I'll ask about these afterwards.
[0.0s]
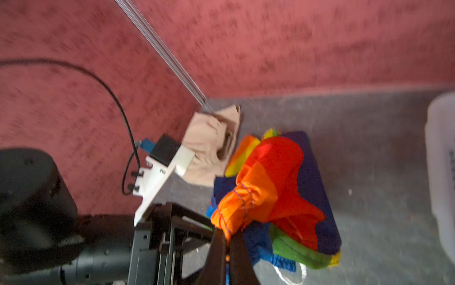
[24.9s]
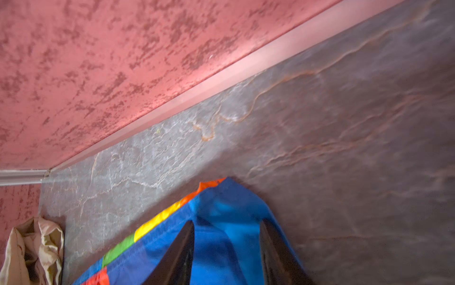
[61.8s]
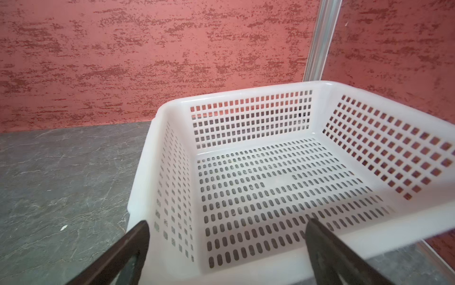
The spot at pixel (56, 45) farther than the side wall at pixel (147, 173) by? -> 8.2 inches
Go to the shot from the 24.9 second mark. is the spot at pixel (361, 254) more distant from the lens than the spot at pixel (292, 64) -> No
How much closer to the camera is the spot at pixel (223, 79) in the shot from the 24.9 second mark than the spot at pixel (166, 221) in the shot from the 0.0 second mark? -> 1.4 inches
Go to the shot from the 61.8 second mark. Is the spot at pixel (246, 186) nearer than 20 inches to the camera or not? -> Yes
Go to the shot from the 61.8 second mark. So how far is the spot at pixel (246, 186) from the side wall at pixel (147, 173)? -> 6.1 inches
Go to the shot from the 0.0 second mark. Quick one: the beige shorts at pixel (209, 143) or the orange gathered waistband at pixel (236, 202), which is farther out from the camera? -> The beige shorts
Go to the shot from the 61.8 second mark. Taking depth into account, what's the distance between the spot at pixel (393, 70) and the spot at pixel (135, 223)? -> 15.7 inches
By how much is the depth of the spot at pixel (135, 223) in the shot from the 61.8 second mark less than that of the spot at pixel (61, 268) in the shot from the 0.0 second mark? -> 0.8 inches
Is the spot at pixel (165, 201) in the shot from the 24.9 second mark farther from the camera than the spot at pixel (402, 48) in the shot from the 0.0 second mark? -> No
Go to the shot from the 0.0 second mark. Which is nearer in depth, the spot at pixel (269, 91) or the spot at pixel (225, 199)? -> The spot at pixel (225, 199)
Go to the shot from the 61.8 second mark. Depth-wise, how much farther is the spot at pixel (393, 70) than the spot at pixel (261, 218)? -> 1.8 inches
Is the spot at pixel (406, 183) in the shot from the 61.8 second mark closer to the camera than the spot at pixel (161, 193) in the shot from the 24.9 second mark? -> No
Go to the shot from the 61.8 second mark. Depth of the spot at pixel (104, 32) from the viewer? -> 13.9 inches
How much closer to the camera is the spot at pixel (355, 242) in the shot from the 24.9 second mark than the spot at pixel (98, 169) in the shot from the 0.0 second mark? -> 20.3 inches
